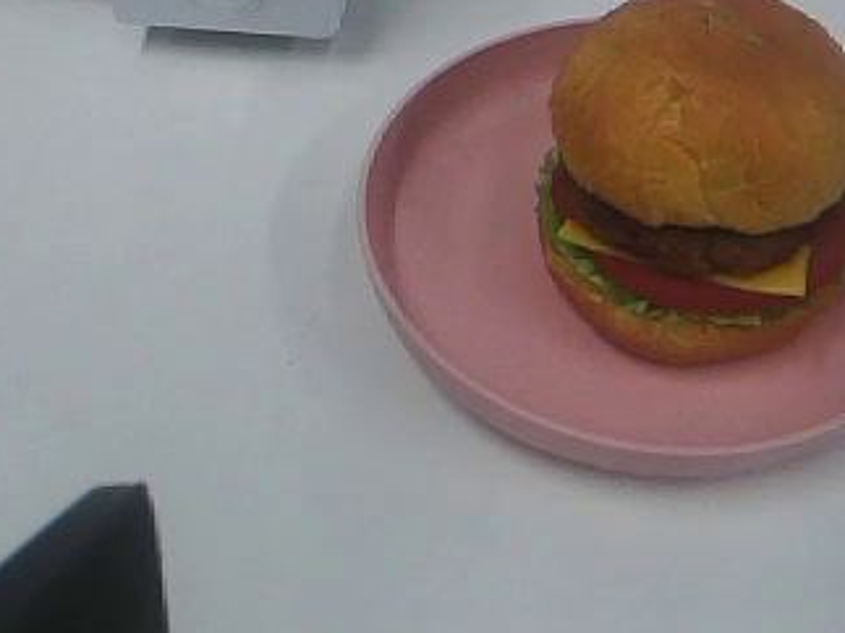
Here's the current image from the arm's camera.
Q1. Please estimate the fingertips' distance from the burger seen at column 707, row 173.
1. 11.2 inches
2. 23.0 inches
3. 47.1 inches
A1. 1

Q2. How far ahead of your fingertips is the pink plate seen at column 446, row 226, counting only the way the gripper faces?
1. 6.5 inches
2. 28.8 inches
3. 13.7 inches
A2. 3

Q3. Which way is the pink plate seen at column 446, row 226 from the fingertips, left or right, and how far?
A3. left by 0.7 inches

